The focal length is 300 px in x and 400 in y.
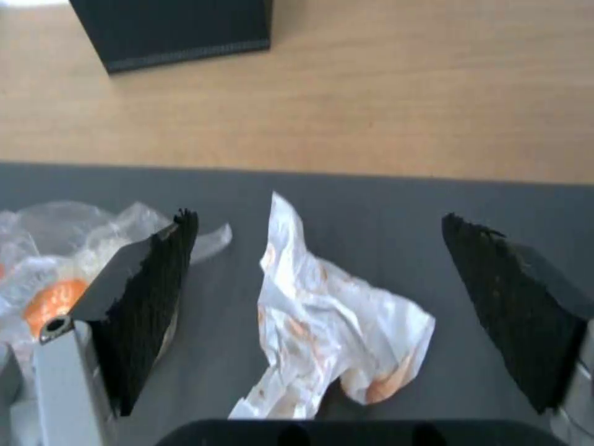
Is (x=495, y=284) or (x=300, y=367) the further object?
(x=300, y=367)

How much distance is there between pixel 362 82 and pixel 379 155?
76 mm

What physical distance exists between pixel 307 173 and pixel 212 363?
130 mm

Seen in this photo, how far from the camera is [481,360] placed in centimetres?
17.1

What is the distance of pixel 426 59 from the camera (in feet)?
0.977

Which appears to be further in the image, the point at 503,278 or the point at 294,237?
the point at 294,237

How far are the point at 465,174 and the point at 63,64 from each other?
1.528 ft

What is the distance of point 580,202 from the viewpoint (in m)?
0.208

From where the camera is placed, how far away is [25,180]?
0.283 m

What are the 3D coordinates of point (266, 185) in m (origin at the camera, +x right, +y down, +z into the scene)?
(-0.024, -0.023, 0.246)

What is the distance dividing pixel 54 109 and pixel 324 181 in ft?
1.037

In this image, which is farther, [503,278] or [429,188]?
[429,188]

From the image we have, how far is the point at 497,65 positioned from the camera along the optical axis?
281 millimetres

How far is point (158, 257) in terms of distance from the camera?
0.094 meters

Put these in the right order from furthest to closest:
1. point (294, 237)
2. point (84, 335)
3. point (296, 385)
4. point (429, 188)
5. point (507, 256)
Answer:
point (429, 188)
point (294, 237)
point (296, 385)
point (507, 256)
point (84, 335)

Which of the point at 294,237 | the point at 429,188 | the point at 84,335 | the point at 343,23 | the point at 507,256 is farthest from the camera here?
the point at 343,23

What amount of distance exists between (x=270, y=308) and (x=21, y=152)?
1.016 feet

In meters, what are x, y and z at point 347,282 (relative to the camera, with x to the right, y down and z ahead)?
(0.032, 0.028, 0.193)

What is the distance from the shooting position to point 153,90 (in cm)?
33.0

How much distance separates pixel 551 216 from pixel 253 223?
209 millimetres

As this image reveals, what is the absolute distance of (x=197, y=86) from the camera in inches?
12.78

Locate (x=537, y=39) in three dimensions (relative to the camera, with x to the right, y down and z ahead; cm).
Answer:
(23.4, -13.5, 29.1)

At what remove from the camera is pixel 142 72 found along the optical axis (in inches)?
13.80
